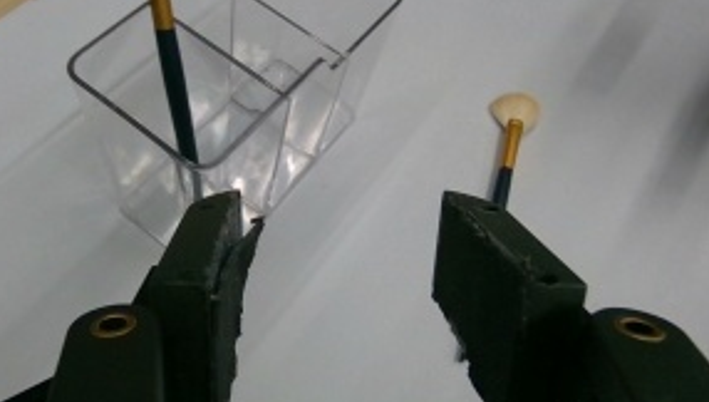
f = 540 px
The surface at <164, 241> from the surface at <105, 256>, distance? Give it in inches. Looks like 1.1 in.
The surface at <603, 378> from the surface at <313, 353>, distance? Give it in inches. Looks like 7.5 in.
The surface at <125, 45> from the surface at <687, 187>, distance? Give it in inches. Looks like 12.6 in.
